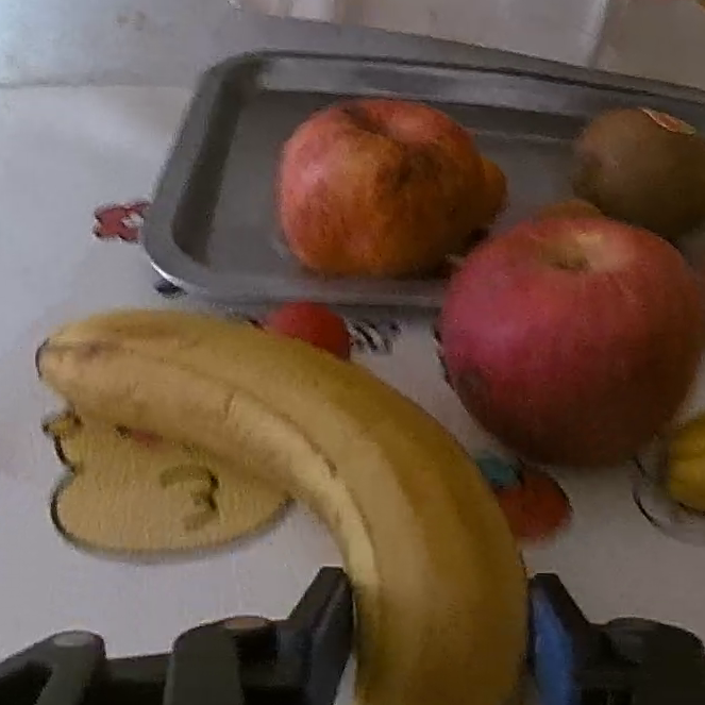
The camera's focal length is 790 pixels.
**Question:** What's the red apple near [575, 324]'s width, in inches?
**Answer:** Just about 2.6 inches.

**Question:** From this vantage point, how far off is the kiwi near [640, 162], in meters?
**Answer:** Estimated at 0.288 meters.

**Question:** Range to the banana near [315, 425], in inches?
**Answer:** Maybe 6.5 inches.

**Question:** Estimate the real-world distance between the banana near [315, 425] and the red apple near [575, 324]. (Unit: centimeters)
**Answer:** It comes to 6.5 centimeters.

